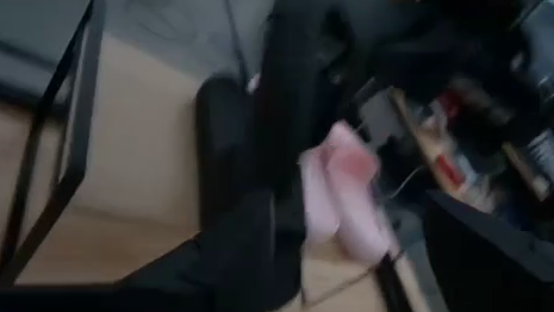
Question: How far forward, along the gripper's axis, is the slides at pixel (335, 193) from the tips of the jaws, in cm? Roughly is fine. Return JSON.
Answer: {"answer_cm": 33}

